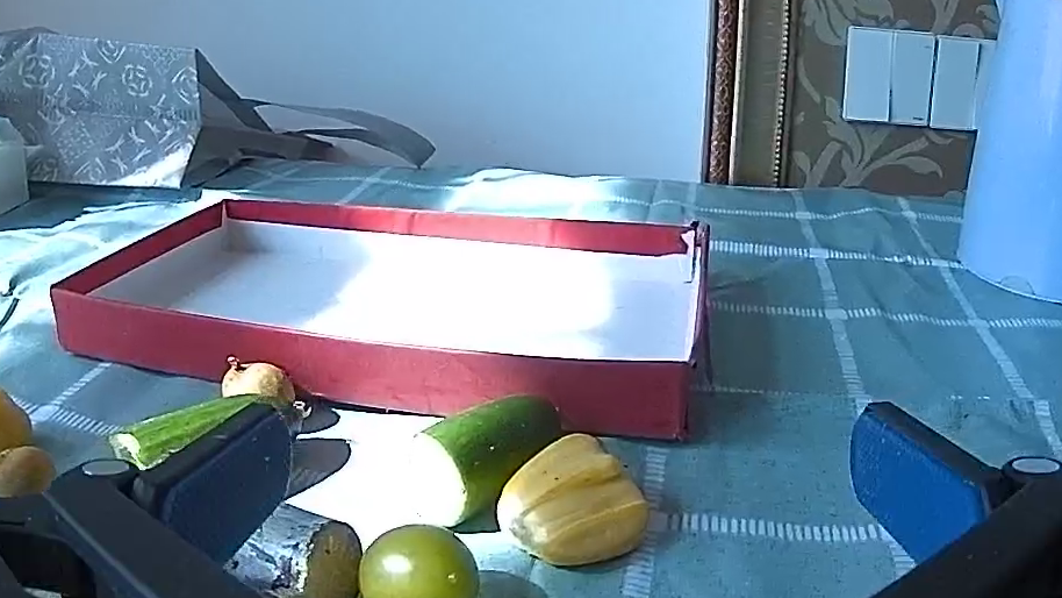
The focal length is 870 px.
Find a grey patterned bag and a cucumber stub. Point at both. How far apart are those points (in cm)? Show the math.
Grey patterned bag: at (99, 114), depth ≈ 65.6 cm
Cucumber stub: at (466, 455), depth ≈ 28.3 cm
Difference in the image plane ≈ 39.7 cm
Depth difference = 65.6 - 28.3 = 37.3 cm
Distance = sqrt(difference in the image plane^2 + depth difference^2) = sqrt(39.7^2 + 37.3^2) = 54.5 cm
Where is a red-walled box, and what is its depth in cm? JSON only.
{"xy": [435, 313], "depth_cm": 45.4}
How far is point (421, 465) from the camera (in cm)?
29.1
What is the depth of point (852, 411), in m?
0.369
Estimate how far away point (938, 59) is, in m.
0.768
